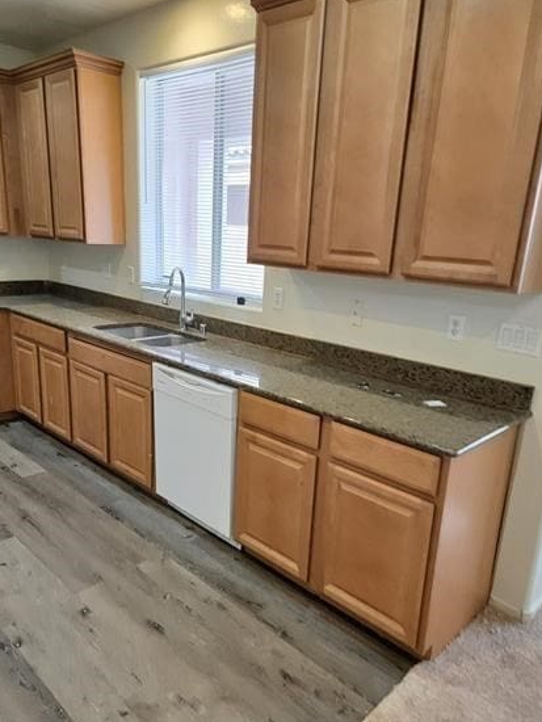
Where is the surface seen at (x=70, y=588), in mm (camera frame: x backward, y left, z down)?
(-2200, 855, 970)

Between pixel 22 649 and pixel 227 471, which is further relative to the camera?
pixel 227 471

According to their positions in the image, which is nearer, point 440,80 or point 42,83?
point 440,80

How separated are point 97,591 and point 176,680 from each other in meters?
0.59

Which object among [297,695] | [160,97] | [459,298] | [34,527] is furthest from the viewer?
[160,97]

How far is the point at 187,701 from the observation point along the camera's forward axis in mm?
1707

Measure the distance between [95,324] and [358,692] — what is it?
2491mm

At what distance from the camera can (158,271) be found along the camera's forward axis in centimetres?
360

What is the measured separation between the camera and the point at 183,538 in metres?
2.61

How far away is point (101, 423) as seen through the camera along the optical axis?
3128 millimetres

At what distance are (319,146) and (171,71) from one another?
158 centimetres

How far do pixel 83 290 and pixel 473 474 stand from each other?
3.35m

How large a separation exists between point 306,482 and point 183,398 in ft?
2.56

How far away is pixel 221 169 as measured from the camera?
3.05 metres

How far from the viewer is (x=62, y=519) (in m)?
2.71

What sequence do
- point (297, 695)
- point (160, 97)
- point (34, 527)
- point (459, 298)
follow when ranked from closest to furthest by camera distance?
1. point (297, 695)
2. point (459, 298)
3. point (34, 527)
4. point (160, 97)

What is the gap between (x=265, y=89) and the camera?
226cm

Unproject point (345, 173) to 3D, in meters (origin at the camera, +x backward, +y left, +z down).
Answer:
(-2.07, -0.29, -0.74)

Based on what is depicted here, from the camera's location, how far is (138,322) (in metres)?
3.45

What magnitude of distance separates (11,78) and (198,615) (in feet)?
12.6

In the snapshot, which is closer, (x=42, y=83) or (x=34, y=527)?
(x=34, y=527)

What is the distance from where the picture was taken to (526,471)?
2046 mm

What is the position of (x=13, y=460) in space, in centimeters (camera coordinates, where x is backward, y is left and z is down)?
(-336, 167, 64)
